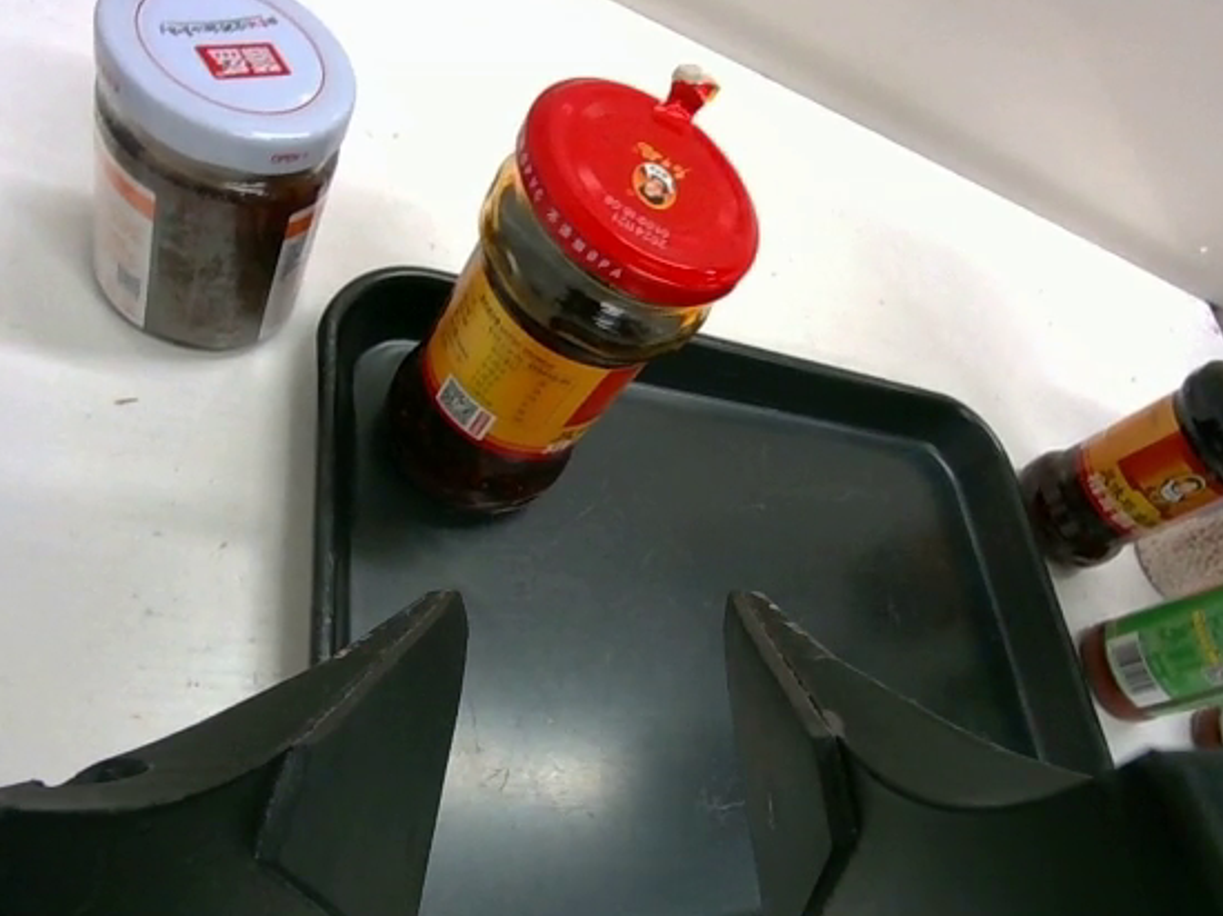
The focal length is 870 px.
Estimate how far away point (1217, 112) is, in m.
0.619
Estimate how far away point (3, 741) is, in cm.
21.2
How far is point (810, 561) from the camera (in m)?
0.377
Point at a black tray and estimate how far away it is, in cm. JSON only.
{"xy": [837, 492], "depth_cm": 40.4}
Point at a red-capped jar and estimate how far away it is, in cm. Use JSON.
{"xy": [619, 225], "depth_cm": 19.7}
